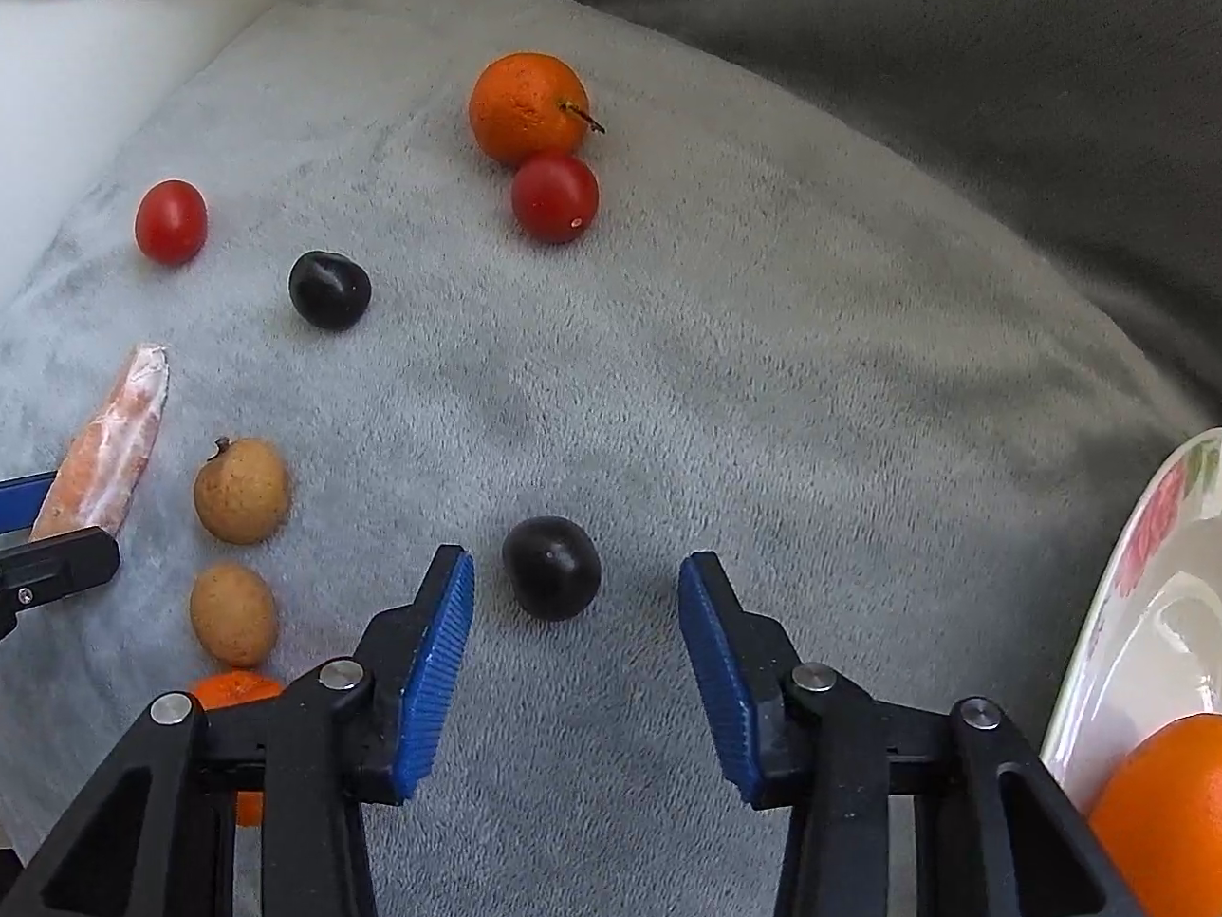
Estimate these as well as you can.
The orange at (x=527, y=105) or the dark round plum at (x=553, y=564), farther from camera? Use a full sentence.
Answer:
Of the orange at (x=527, y=105) and the dark round plum at (x=553, y=564), the camera is farther from the orange.
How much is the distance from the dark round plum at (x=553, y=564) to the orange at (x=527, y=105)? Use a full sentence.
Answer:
From the dark round plum at (x=553, y=564) to the orange at (x=527, y=105) it is 4.8 in.
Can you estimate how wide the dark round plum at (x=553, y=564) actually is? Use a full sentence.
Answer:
Width-wise, the dark round plum at (x=553, y=564) comes in at 0.8 in.
